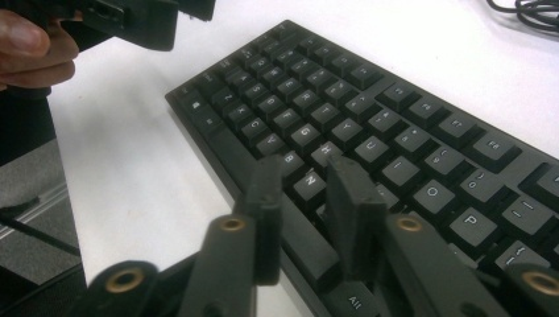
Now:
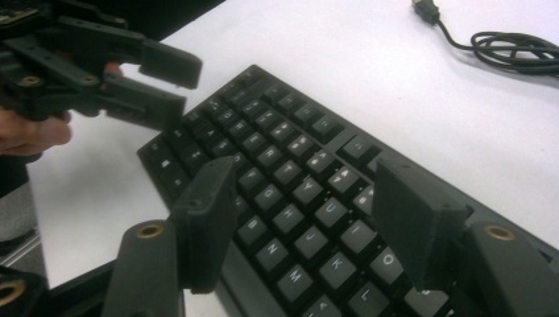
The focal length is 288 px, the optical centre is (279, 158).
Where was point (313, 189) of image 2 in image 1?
[351, 128]
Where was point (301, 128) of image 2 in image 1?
[337, 76]
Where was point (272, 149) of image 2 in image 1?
[308, 93]
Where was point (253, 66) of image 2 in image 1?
[287, 21]
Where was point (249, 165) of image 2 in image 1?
[284, 107]
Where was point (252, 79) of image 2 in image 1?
[286, 32]
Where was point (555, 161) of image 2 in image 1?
out of view
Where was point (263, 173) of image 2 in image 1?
[299, 114]
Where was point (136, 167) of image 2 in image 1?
[164, 108]
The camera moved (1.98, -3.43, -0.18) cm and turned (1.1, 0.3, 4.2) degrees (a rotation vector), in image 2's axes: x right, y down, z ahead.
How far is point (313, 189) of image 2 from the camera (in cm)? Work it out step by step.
Match in image 1: (351, 128)
Lens distortion: small
With the camera's turn undone = (351, 128) rotated by (-1.1, -0.3, -4.2) degrees = (347, 128)
Parallax in y = 128 - 189 = -61 px
Pixels from centre = 128 - 158 = -30 px
Depth = (focal length · move down - pixels from centre · move ahead) / parallax = (288 · (-3.43) - (-30) · (-0.18)) / (-61) = (-987.84 - 5.4) / (-61) = -993.24 / (-61) = 16.3 cm
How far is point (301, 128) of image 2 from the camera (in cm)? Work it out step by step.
Match in image 1: (337, 76)
Lens distortion: small
With the camera's turn undone = (337, 76) rotated by (-1.1, -0.3, -4.2) degrees = (329, 78)
Parallax in y = 78 - 128 = -50 px
Pixels from centre = 78 - 158 = -80 px
Depth = (focal length · move down - pixels from centre · move ahead) / parallax = (288 · (-3.43) - (-80) · (-0.18)) / (-50) = (-987.84 - 14.4) / (-50) = -1002.24 / (-50) = 20.0 cm
